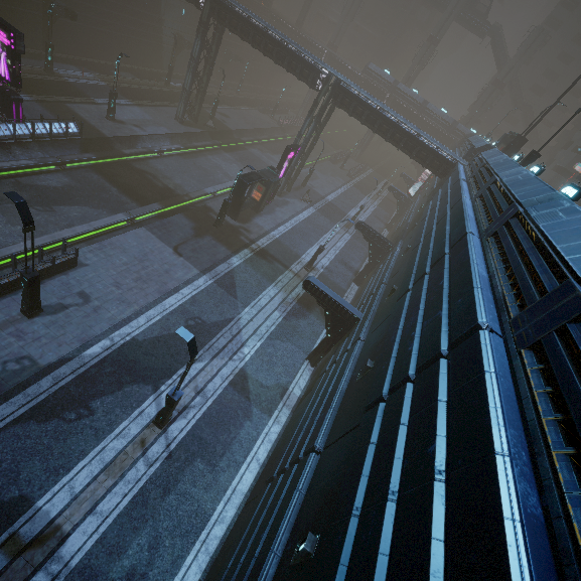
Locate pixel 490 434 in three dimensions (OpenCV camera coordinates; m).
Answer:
(2.43, 1.76, 3.95)

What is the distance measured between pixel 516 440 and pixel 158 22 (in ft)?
180

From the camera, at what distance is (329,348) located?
1875 centimetres

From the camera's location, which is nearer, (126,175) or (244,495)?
(244,495)

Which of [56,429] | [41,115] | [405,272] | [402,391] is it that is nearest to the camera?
[402,391]

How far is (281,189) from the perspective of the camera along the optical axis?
114 ft

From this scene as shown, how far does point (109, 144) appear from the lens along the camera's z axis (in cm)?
2729

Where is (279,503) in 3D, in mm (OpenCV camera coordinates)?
(-317, 5934, 8804)

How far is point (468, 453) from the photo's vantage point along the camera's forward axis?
4.04 m

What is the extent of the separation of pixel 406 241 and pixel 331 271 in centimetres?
744

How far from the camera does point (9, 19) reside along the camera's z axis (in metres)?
28.8

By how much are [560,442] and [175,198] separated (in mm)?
27267

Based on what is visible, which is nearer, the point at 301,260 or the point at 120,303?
the point at 120,303

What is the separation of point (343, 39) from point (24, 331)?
295ft

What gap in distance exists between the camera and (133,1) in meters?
37.0

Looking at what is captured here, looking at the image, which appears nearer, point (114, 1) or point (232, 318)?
point (232, 318)

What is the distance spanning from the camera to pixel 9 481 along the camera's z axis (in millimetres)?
10009

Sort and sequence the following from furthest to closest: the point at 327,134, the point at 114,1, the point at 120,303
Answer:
the point at 327,134 → the point at 114,1 → the point at 120,303

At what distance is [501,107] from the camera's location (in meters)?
69.9

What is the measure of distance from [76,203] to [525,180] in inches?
982

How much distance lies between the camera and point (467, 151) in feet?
98.6

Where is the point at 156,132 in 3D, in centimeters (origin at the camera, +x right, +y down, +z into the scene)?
(-1330, -1560, 3188)

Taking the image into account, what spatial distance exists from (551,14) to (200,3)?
70700 millimetres
